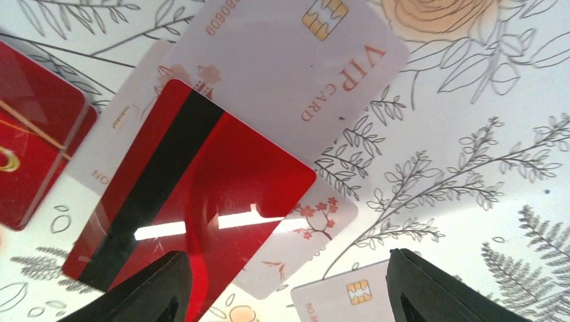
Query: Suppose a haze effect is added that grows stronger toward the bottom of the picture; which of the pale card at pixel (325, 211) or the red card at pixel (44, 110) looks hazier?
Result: The pale card
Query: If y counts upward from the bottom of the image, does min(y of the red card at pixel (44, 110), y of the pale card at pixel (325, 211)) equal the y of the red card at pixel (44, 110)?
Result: No
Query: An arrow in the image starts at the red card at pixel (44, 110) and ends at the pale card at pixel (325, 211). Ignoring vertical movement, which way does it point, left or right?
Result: Right
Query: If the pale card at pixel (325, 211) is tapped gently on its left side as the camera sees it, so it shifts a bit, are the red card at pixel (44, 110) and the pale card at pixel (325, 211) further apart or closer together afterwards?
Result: Further apart
